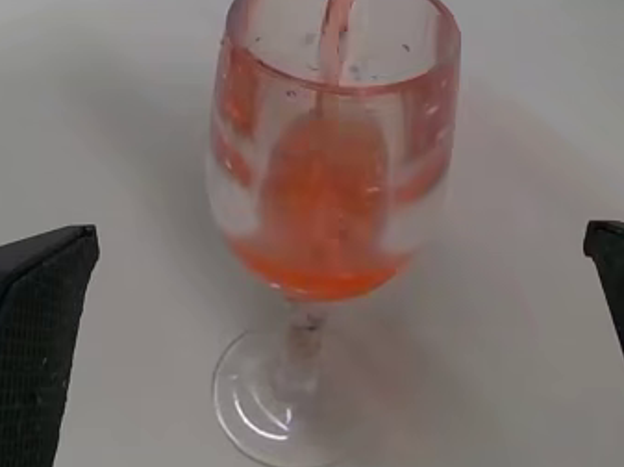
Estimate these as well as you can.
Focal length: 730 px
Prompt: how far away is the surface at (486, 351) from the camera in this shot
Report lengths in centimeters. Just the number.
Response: 32.8

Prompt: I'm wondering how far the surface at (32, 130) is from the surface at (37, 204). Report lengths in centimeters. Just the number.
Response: 5.9

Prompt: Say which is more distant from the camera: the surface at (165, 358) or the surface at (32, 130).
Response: surface at (32, 130)

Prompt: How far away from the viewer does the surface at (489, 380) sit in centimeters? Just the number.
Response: 31.8

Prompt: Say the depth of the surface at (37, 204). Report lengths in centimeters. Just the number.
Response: 35.5

